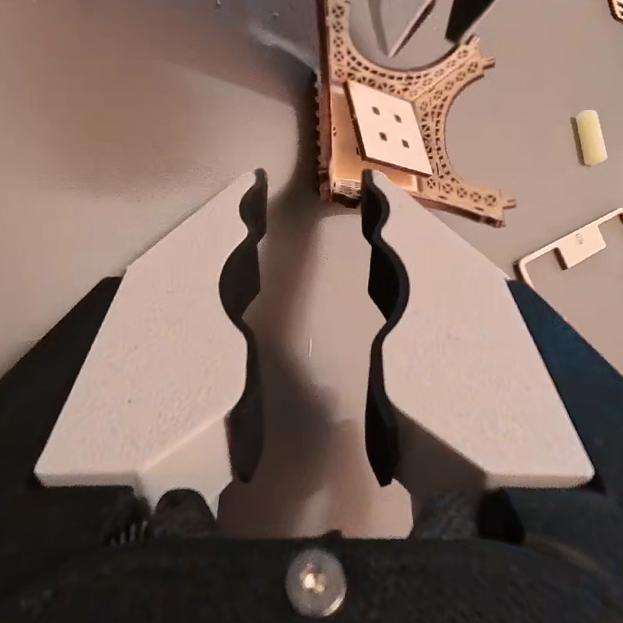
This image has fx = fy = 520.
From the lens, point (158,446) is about 7.0cm away.
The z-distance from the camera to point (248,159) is 15.6cm.
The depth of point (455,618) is 5.3cm.
